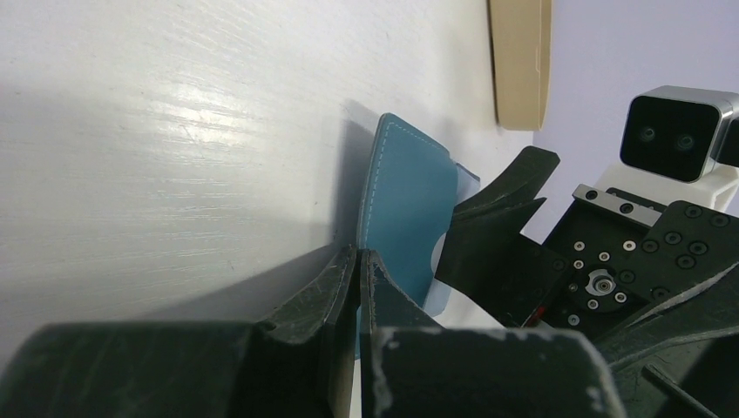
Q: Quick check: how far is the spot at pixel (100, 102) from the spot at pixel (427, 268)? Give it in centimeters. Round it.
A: 15 cm.
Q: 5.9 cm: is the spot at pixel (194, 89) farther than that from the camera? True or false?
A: True.
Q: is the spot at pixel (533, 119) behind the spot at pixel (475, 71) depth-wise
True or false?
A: True.
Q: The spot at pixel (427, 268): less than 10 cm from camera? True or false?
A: False.
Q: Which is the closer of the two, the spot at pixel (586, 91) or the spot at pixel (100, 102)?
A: The spot at pixel (100, 102).
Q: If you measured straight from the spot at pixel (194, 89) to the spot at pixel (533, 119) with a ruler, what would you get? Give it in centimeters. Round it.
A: 37 cm.
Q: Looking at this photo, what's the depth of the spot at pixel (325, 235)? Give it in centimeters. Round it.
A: 15 cm.
